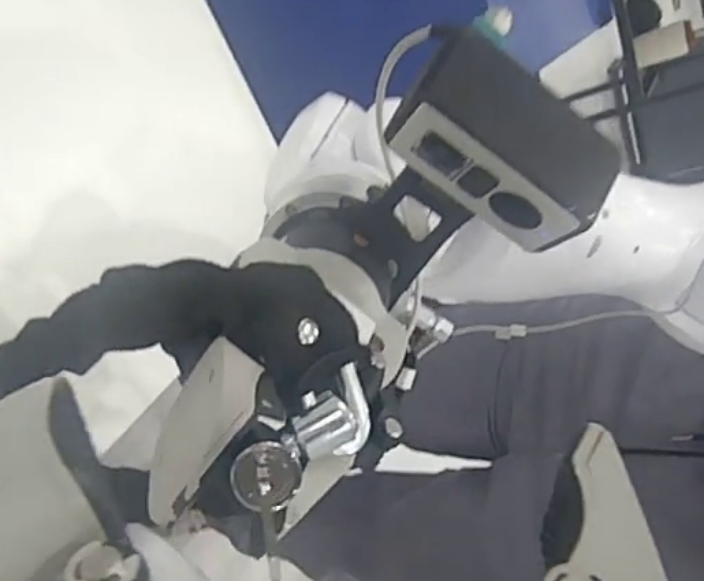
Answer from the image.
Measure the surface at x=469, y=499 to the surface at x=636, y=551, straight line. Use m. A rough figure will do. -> 0.70 metres
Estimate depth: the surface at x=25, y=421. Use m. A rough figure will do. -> 0.10 metres
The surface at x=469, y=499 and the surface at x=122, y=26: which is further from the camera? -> the surface at x=469, y=499
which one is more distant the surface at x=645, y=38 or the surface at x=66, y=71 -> the surface at x=645, y=38
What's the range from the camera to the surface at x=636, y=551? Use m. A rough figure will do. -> 0.10 metres
